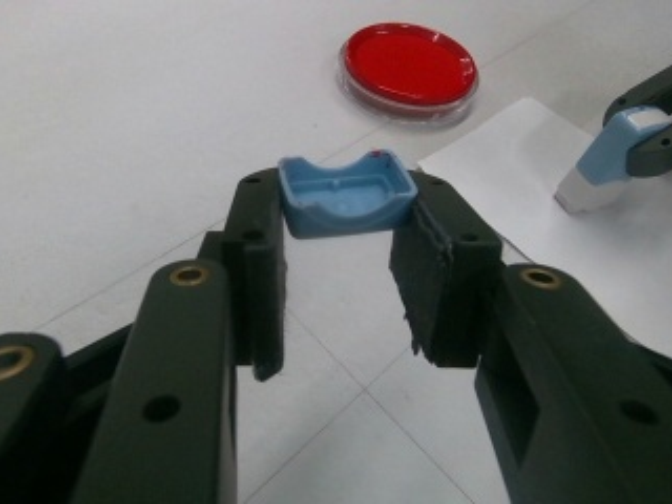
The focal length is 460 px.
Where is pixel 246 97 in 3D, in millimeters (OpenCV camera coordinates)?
(-49, -85, 247)

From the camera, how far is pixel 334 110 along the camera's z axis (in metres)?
0.25

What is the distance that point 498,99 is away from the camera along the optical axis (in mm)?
277

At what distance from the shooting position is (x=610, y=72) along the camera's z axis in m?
0.31

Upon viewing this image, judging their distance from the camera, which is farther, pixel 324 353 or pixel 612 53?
pixel 612 53

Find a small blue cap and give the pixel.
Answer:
(347, 196)

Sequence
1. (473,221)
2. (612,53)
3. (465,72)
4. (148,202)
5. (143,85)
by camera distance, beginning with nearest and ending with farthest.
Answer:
(473,221), (148,202), (143,85), (465,72), (612,53)

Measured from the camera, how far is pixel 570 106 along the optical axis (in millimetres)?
282

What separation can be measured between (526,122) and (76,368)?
0.864 feet

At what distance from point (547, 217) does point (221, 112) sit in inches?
6.75

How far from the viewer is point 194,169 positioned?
21.2cm

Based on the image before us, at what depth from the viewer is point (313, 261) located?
19.1 cm

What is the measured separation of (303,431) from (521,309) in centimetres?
10.0

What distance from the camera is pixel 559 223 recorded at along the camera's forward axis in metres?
0.22

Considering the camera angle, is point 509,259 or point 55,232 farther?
point 509,259

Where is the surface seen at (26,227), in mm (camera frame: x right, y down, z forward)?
(-128, -10, 180)

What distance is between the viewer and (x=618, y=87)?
302 mm

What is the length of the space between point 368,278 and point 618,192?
0.13 m
